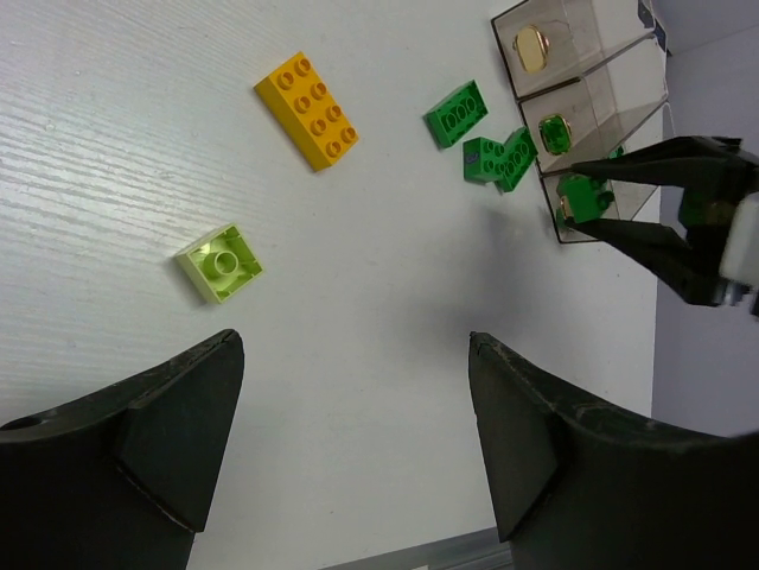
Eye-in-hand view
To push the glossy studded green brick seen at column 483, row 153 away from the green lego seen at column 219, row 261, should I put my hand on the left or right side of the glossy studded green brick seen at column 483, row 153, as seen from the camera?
left
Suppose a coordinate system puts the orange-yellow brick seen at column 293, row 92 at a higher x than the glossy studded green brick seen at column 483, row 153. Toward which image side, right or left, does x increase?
left
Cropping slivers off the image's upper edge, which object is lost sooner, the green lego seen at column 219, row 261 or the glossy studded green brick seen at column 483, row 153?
the glossy studded green brick
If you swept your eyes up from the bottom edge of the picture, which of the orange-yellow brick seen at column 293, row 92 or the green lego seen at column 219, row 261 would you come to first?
the green lego
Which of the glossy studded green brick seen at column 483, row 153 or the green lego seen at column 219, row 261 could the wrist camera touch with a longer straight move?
the glossy studded green brick
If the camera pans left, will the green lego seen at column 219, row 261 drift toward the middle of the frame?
yes
